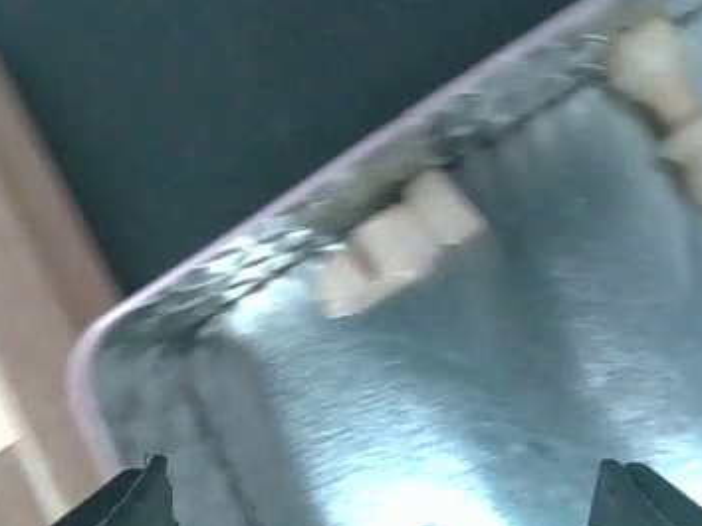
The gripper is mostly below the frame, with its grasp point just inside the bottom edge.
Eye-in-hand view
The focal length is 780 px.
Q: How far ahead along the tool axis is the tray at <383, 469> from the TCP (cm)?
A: 6.2 cm
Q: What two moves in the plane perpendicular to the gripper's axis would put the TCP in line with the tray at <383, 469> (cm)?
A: right 0.1 cm / down 5.1 cm
